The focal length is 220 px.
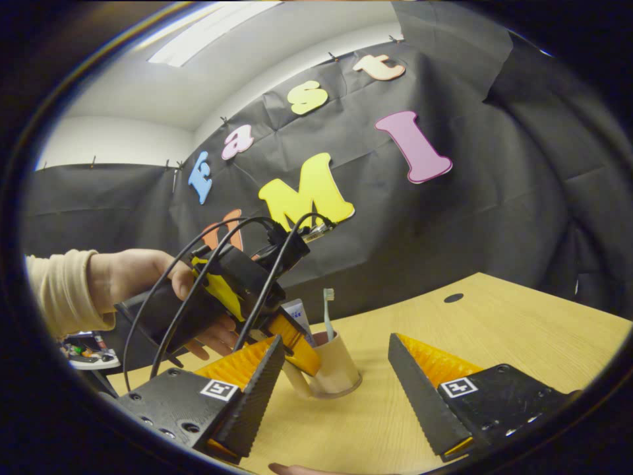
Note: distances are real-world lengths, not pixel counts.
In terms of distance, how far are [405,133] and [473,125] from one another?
0.251 meters

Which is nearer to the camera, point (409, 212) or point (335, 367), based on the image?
point (335, 367)

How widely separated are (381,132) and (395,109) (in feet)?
0.476

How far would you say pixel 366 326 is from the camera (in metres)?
0.499

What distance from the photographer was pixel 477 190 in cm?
46.5

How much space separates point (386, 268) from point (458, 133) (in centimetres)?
56.3

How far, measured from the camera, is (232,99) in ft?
5.903

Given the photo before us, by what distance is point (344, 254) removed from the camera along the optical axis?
690mm

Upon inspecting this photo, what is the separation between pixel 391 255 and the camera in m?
0.612

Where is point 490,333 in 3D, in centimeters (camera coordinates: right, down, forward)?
(26.4, 16.8, 20.7)

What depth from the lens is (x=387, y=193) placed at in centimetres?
60.9

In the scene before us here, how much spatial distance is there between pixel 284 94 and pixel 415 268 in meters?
1.175

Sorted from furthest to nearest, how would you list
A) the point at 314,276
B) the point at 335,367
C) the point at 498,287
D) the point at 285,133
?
1. the point at 285,133
2. the point at 314,276
3. the point at 498,287
4. the point at 335,367

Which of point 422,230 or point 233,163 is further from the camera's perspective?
point 233,163

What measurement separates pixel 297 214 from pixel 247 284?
2.161 ft

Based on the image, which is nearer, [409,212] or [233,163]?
[409,212]

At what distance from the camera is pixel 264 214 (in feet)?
2.933

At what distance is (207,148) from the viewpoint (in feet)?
3.973

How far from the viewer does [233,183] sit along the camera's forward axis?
1.029m

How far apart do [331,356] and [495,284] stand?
430 mm

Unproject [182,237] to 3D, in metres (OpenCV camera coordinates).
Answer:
(-0.888, -0.010, 1.193)

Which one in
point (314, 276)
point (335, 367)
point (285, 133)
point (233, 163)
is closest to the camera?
point (335, 367)

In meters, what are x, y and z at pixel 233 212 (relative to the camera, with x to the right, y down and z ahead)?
(-0.426, -0.143, 1.008)
